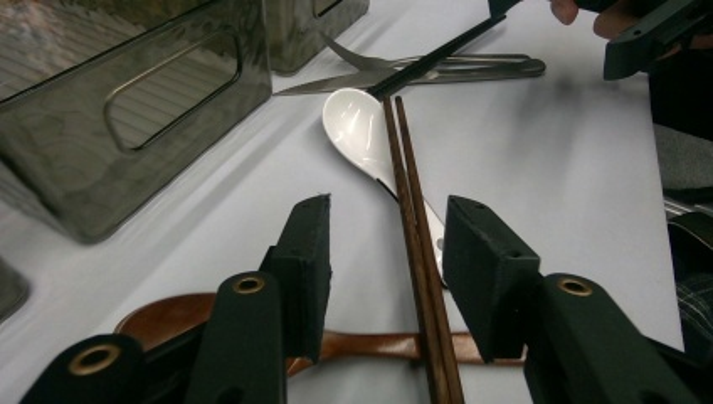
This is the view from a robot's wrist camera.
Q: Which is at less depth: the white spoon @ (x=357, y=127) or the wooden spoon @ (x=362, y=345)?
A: The closer one is the wooden spoon.
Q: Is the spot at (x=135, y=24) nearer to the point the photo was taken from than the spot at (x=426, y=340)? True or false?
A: False.
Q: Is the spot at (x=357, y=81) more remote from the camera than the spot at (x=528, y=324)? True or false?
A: True.
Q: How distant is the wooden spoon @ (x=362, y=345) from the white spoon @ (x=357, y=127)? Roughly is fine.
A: About 127 mm, straight-line.
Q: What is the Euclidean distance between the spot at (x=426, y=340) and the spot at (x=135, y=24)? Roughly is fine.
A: approx 313 mm
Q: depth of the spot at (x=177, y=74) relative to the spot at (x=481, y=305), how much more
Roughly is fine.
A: 179 mm, approximately.
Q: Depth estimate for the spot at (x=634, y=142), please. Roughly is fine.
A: That's 259 mm.
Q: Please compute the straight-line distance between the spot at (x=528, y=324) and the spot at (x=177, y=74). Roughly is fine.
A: Roughly 270 mm.
